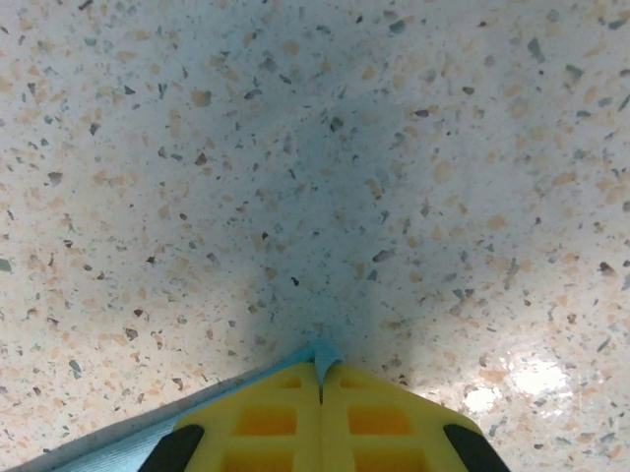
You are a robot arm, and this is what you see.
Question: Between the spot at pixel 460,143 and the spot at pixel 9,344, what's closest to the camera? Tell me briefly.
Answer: Closer: the spot at pixel 460,143

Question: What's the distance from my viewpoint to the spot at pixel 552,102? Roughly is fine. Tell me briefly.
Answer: Roughly 3 inches.

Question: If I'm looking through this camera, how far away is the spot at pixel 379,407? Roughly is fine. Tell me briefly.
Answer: 3 inches from the camera.

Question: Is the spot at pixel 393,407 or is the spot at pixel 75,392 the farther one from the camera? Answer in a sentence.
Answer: The spot at pixel 75,392, it's more distant.

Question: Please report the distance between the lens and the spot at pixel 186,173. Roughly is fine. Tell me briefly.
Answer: Estimated at 3 inches.

